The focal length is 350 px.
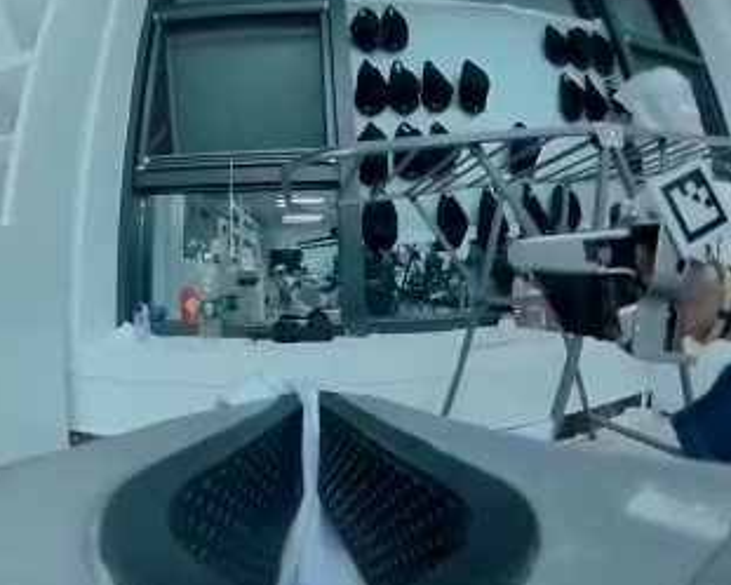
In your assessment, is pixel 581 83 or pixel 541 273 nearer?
pixel 541 273

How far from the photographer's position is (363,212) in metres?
1.398

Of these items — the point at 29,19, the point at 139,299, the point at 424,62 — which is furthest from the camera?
the point at 424,62

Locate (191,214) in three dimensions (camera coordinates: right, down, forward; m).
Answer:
(-0.814, -0.347, 1.503)

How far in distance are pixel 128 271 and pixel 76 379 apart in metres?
0.478

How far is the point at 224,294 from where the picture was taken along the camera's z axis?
5.002 ft

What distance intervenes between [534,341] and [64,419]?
5.131ft

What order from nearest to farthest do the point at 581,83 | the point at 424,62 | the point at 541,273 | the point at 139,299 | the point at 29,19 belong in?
the point at 541,273 < the point at 29,19 < the point at 139,299 < the point at 424,62 < the point at 581,83

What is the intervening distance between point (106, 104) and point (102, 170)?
10.25 inches

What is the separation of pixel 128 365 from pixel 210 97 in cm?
126.1

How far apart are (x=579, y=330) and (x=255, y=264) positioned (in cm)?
138.6

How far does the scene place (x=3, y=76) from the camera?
1.947 feet

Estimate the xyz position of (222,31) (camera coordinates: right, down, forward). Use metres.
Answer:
(-0.677, -1.260, 1.329)

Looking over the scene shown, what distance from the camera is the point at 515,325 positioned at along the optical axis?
141.6 centimetres

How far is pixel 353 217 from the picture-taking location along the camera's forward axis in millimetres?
1386

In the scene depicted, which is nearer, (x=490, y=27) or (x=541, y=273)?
(x=541, y=273)

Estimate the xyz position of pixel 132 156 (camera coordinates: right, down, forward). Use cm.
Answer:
(-95.6, -53.7, 118.8)

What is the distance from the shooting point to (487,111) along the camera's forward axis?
5.065 ft

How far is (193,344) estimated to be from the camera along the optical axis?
121.3 centimetres

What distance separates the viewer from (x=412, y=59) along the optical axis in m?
1.476

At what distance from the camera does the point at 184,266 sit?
151.9 cm

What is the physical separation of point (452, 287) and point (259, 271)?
84.6 cm

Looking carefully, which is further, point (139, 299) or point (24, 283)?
point (139, 299)
